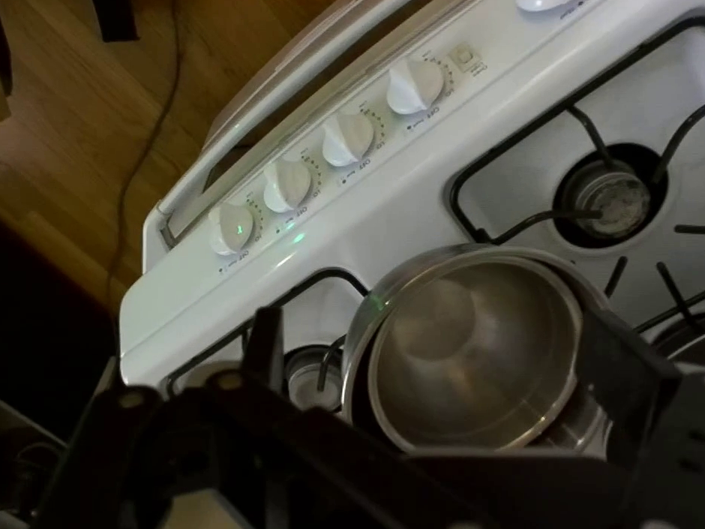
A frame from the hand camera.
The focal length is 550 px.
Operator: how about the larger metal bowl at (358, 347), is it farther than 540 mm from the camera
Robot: No
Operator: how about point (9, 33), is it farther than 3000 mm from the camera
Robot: No
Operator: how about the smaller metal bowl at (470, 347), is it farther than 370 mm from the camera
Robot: Yes
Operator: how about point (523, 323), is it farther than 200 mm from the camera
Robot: Yes
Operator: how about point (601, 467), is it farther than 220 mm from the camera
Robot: No
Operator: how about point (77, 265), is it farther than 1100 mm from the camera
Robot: Yes
